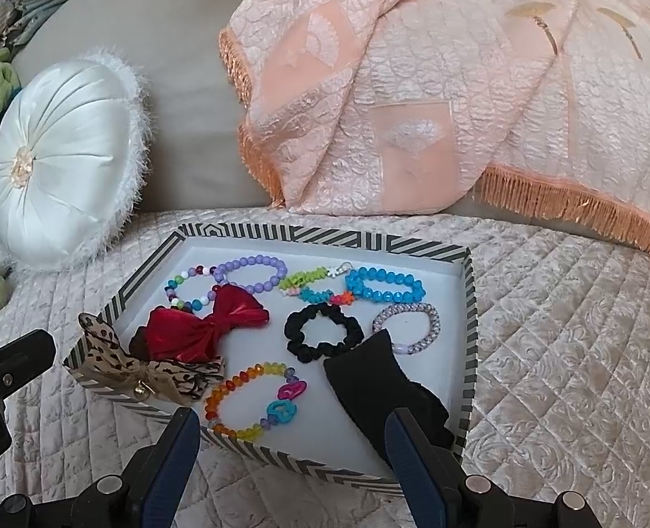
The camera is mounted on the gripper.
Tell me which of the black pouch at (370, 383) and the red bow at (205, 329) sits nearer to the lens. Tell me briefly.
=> Closer: the black pouch
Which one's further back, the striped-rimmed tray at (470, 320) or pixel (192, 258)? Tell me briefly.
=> Pixel (192, 258), I'd say.
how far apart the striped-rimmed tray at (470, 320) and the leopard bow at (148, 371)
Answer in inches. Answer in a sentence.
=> The distance is about 10.4 in.
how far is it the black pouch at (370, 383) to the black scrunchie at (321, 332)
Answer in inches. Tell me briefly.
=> 3.3 in or so.
